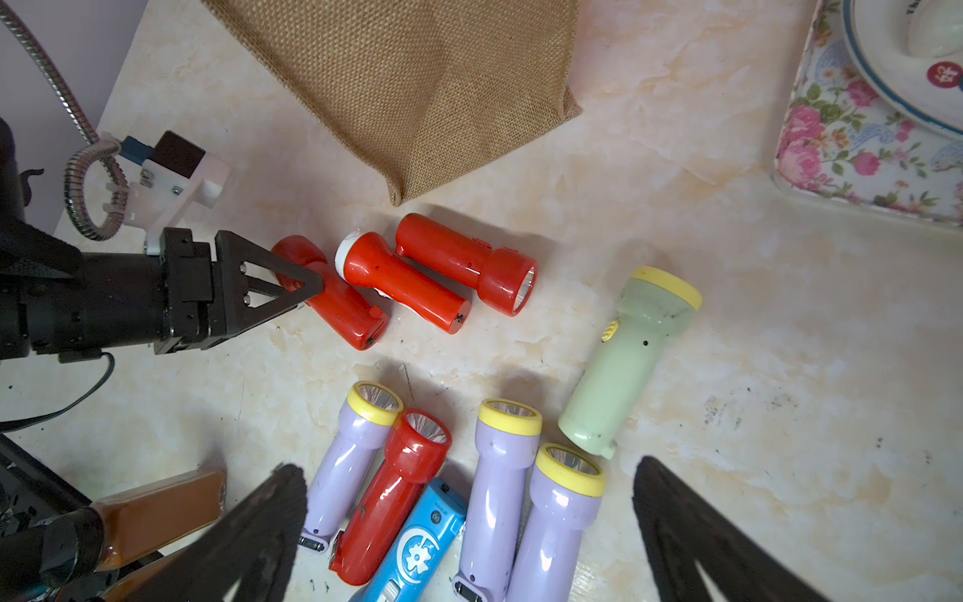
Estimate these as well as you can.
### Given the fingertips' 0.1 m straight-line range, does the floral tray at <854, 153> lie in range?
Options: Yes | No
No

### Taking the lilac flashlight at <509, 423> as the reference point, is the floral tray at <854, 153> to the right or to the left in the picture?
Options: left | right
right

### camera frame: the location of the green flashlight at <660, 302> relative to the lilac flashlight at <509, 423>, as left/right, up/down, forward/back distances?
Options: right 0.096 m, down 0.077 m, back 0.010 m | left 0.096 m, down 0.077 m, back 0.010 m | left 0.096 m, up 0.077 m, back 0.010 m | right 0.096 m, up 0.077 m, back 0.010 m
right 0.096 m, up 0.077 m, back 0.010 m

